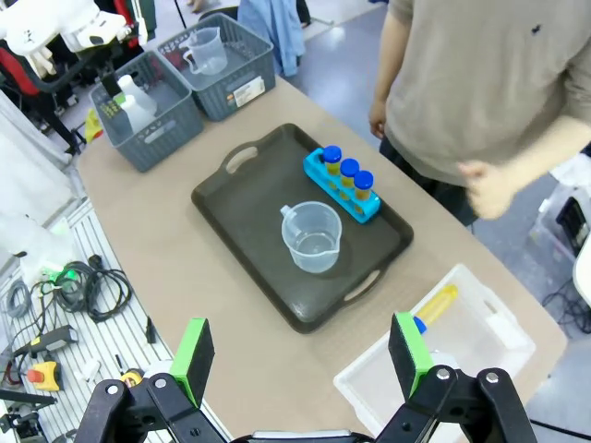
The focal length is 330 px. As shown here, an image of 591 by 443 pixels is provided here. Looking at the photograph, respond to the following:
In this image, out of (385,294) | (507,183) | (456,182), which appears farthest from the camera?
(456,182)

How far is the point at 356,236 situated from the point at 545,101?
44.1 cm

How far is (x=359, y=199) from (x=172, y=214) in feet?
1.335

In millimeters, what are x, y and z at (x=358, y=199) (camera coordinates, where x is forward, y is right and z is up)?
(602, 113, 50)

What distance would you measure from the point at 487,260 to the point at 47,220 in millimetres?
2286

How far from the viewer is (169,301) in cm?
63.1

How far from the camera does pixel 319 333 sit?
57.4 centimetres

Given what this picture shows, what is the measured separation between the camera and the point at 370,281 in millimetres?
594

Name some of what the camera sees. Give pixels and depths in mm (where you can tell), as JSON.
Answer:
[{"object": "beaker", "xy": [314, 238]}, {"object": "white basket", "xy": [489, 346], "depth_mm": 515}]

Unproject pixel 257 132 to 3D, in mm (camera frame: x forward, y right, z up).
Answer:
(778, -93, 226)

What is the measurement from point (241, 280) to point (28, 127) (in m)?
2.028

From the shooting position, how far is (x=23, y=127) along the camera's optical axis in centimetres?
153.9

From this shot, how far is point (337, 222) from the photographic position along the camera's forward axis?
1.794ft

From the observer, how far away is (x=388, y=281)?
59.8 centimetres

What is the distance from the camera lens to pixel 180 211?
713 mm

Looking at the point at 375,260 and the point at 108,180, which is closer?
the point at 375,260

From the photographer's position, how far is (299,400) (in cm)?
53.0
